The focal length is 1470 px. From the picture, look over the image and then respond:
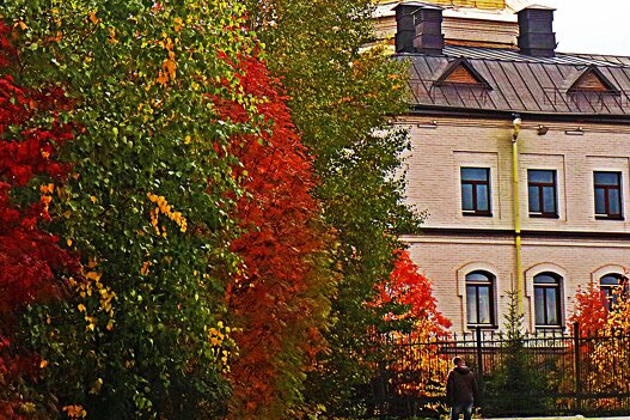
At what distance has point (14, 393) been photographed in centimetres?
864

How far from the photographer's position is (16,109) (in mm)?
8873

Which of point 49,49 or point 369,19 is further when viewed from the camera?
point 369,19

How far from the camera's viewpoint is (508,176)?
42730 millimetres

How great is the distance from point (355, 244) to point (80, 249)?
11751mm

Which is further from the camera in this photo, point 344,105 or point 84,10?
point 344,105

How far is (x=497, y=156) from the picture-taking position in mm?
42637

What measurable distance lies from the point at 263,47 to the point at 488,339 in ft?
79.5

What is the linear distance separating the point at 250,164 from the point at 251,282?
3.91 feet

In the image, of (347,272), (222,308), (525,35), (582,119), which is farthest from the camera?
(525,35)

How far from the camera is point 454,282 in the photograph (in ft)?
137

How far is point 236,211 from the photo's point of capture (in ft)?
46.2

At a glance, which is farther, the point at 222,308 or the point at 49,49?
the point at 222,308

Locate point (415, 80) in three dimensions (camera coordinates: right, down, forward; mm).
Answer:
(2925, -3762, 42633)

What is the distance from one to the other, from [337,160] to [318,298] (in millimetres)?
5330

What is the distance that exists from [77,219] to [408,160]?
32608 millimetres

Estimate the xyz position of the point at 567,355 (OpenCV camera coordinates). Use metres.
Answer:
(5.21, 3.00, 30.52)

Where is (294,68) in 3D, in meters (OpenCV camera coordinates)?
(-0.27, -1.88, 19.46)

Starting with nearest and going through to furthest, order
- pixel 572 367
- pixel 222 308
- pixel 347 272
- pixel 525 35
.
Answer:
1. pixel 222 308
2. pixel 347 272
3. pixel 572 367
4. pixel 525 35

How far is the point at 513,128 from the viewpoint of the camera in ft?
140

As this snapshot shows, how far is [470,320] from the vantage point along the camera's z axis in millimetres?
41774

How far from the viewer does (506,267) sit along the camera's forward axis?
1668 inches

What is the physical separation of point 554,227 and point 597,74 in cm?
504
